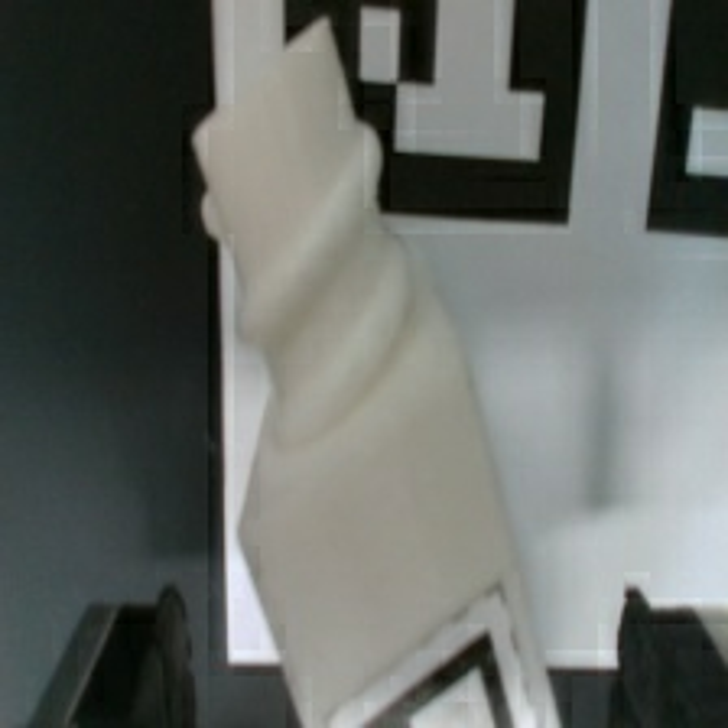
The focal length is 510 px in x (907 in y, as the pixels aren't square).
### Find which of the spot at [567, 628] and the spot at [362, 151] lies farther from the camera. Use a full sentence.
Between the spot at [362, 151] and the spot at [567, 628], the one that lies farther from the camera is the spot at [567, 628].

### how far is it the spot at [186, 316] to the spot at [567, 628]
Use a full sentence.
Taking depth into account, the spot at [186, 316] and the spot at [567, 628] are 7.9 centimetres apart.

### The spot at [628, 505] — depth? Use a full sentence.
From where the picture was taken, the spot at [628, 505] is about 9.8 centimetres away.

### Estimate the distance from the camera to the spot at [14, 632]. Use a full sentence.
In this image, the depth of the spot at [14, 632] is roughly 9.6 centimetres.

### How far away does the spot at [160, 349] sit from the point where this was shot? Use a full sentence.
The spot at [160, 349] lies at roughly 8.9 centimetres from the camera.

### Depth of the spot at [186, 316] from the viewer? Use a full sentence.
The camera sees the spot at [186, 316] at a depth of 8.8 centimetres.

